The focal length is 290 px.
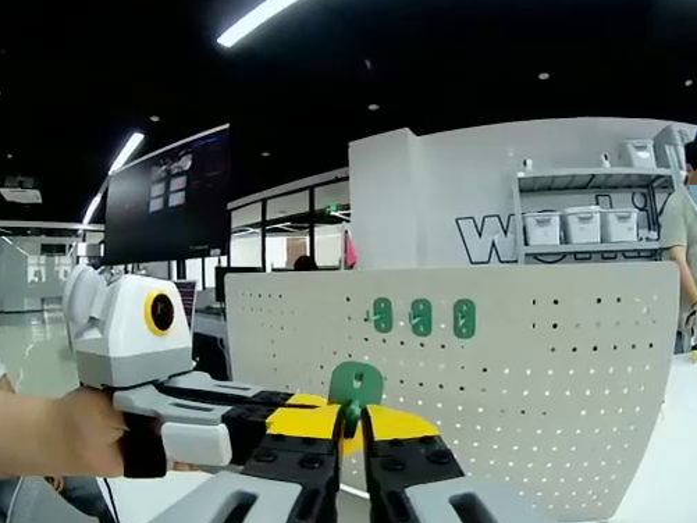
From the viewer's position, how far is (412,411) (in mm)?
335

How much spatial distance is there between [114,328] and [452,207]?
115.75 inches

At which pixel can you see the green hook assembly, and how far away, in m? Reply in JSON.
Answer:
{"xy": [355, 383], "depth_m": 0.129}

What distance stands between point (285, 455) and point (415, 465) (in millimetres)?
35

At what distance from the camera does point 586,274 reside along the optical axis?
231mm

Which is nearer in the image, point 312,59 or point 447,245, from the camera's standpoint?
point 312,59

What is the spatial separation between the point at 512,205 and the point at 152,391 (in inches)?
114.33

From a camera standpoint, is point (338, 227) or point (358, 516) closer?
point (358, 516)

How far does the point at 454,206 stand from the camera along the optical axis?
2.753m

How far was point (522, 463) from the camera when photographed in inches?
9.81

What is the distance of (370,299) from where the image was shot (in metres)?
0.370

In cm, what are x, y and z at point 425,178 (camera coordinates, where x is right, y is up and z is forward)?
(79.0, 85.9, 289.8)

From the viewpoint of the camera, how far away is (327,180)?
13.865 feet

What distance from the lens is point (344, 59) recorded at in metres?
2.067

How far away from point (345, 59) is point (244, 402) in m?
2.631

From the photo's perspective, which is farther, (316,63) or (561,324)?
(316,63)

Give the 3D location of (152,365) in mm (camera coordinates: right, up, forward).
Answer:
(-112, -58, 133)

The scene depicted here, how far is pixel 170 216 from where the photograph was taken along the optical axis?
711 millimetres
